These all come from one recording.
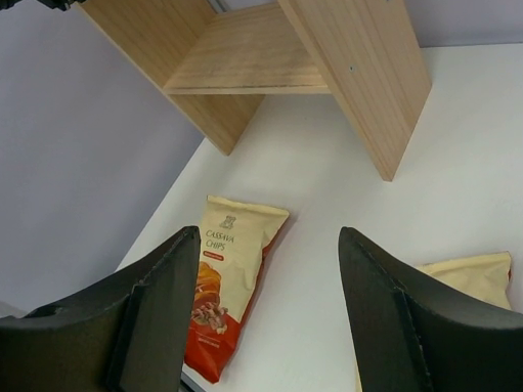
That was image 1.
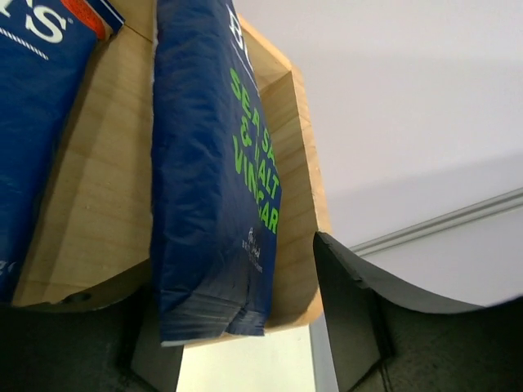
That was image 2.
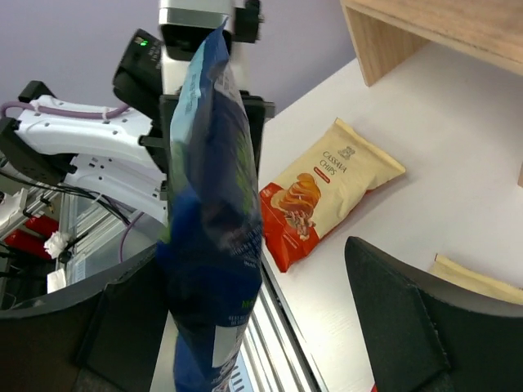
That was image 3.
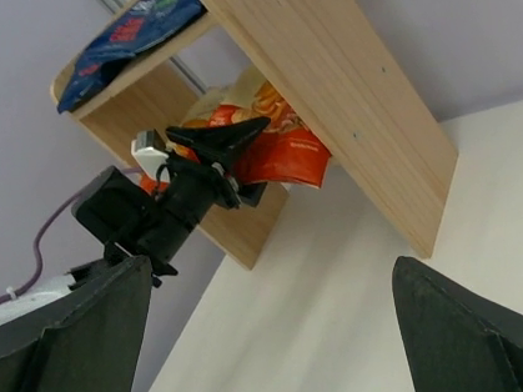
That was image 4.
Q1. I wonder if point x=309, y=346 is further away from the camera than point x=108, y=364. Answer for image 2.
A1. Yep

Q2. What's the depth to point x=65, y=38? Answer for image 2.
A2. 14 cm

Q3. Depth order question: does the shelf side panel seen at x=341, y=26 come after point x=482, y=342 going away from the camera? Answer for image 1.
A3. Yep

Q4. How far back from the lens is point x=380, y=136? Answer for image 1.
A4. 57 cm

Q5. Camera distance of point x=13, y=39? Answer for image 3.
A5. 58 cm

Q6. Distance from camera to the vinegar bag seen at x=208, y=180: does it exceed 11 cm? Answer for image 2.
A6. Nope

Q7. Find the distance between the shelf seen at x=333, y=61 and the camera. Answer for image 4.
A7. 58 cm

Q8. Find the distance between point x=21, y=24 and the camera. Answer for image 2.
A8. 13 cm

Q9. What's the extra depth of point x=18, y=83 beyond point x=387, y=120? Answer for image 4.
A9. 23 cm

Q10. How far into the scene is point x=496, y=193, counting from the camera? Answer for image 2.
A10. 70 cm

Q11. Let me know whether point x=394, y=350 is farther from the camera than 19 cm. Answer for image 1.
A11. Nope

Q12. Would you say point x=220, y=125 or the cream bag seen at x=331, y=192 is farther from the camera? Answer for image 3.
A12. The cream bag seen at x=331, y=192

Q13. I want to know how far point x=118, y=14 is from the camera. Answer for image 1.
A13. 65 cm

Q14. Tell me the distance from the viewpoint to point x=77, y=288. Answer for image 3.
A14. 9 cm

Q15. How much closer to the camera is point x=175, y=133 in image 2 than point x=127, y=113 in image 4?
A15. 74 cm

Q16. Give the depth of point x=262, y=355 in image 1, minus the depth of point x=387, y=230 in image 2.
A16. -26 cm

